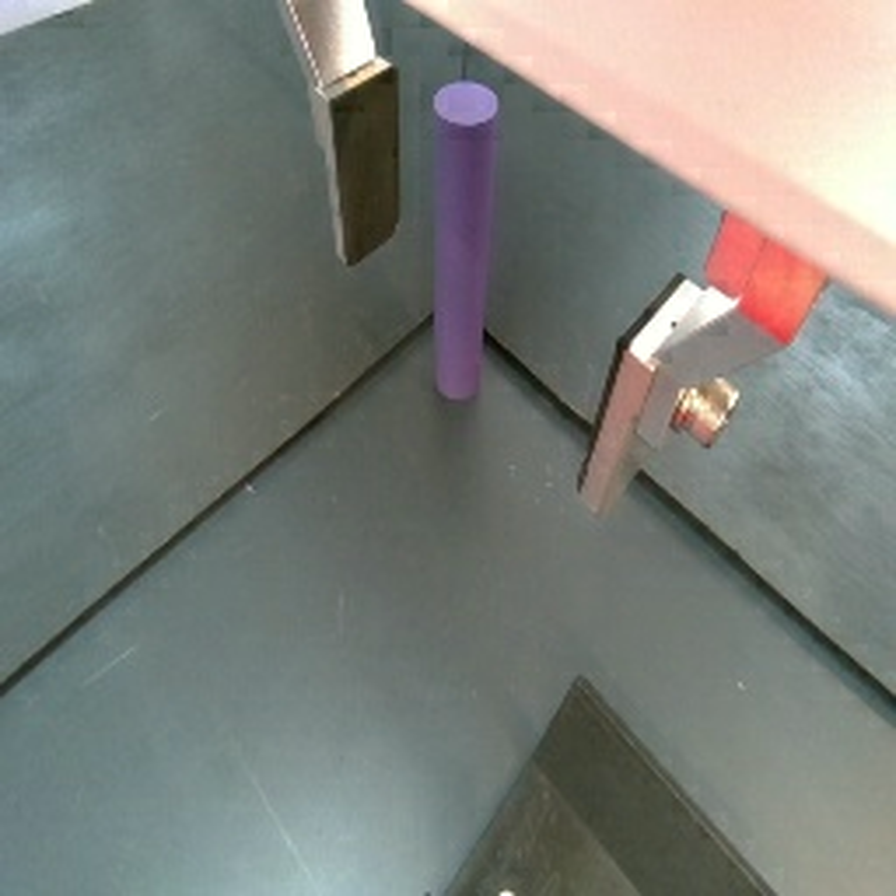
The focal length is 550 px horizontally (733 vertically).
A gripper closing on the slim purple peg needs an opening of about 3 centimetres.
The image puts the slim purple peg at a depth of 30 centimetres.
